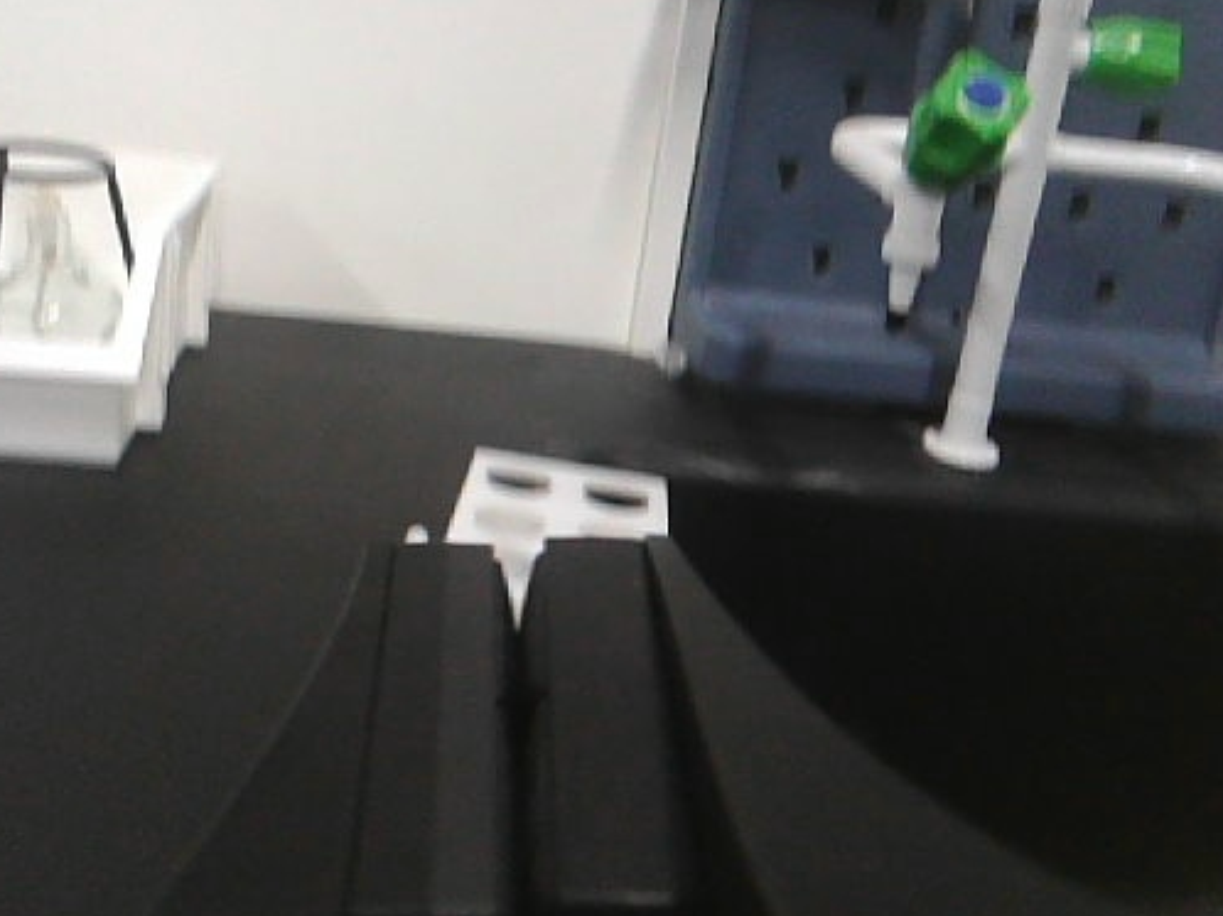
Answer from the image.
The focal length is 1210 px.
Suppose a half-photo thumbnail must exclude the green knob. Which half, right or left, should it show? left
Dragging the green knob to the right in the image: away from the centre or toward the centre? away from the centre
